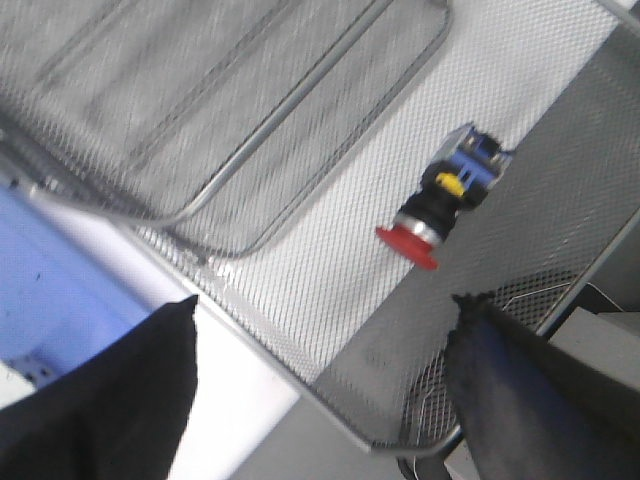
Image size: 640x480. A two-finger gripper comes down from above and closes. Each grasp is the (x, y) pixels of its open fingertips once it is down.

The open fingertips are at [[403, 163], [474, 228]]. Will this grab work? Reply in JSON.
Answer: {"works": true}

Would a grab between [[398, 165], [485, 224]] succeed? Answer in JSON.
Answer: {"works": true}

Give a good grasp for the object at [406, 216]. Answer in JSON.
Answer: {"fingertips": [[398, 170], [476, 230]]}

